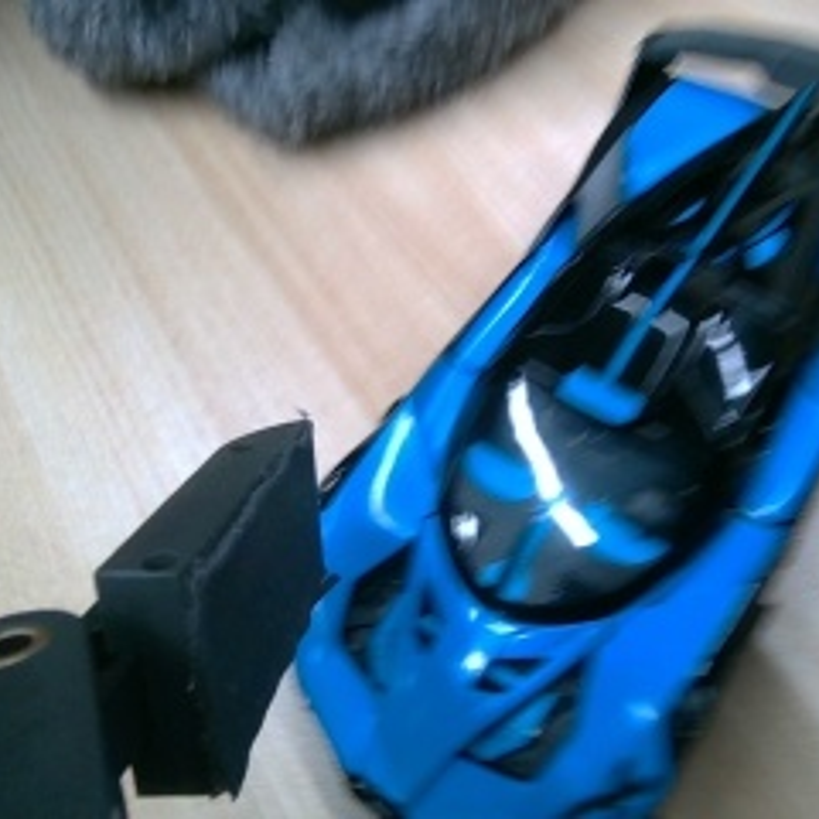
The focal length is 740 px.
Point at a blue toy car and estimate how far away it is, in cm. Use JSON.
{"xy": [561, 503], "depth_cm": 11.7}
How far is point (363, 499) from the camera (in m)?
0.116
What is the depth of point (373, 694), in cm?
11.4
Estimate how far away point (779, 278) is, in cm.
12.6
